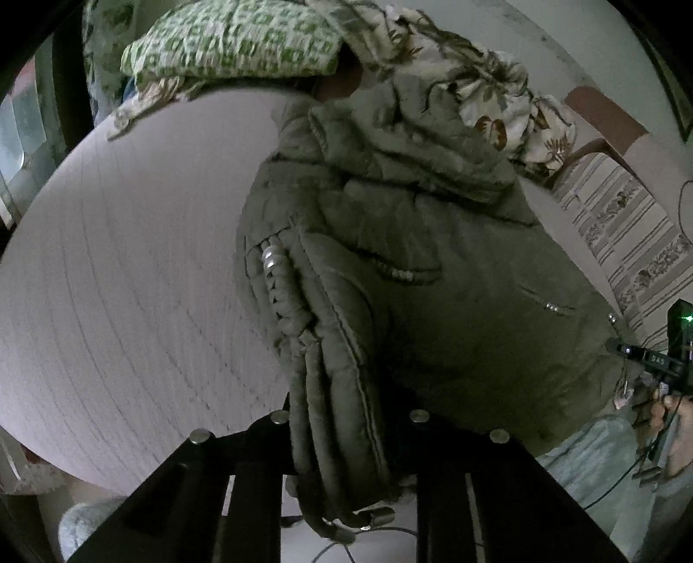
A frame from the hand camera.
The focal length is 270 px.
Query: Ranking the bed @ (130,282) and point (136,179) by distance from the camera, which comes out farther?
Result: point (136,179)
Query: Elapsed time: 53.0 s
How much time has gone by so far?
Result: 53.0 seconds
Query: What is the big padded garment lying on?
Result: A pale mattress
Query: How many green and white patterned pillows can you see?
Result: There is one green and white patterned pillow.
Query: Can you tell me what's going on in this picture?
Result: A dark olive-green padded jacket is spread over a pale mattress, with a black gripper at the bottom holding part of it and a hand holding another device at the right.
